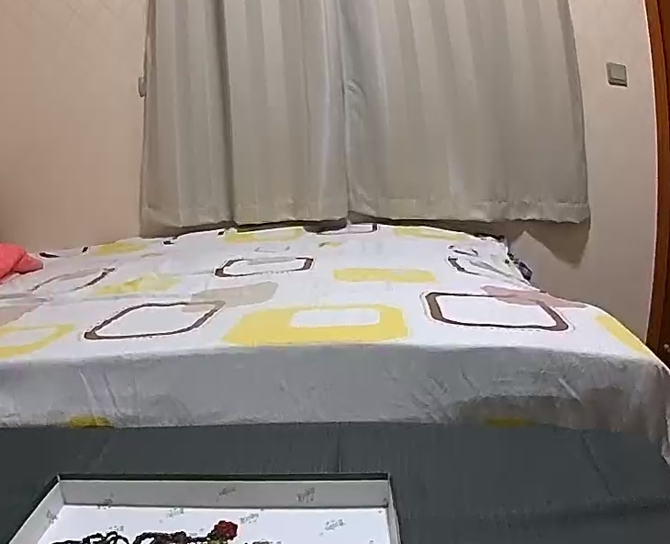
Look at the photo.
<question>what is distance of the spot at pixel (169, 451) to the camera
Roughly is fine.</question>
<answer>approximately 620 mm</answer>
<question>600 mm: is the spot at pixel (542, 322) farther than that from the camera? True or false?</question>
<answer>true</answer>
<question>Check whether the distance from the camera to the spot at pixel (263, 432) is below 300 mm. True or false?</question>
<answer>false</answer>
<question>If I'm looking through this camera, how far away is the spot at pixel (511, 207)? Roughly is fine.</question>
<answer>approximately 2007 mm</answer>
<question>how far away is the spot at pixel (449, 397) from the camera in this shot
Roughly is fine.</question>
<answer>approximately 687 mm</answer>
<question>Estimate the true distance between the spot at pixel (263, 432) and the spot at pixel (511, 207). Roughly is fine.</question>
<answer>approximately 1597 mm</answer>
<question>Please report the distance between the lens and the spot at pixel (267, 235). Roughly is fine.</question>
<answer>approximately 1949 mm</answer>
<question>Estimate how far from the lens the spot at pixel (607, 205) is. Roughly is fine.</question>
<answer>approximately 2047 mm</answer>
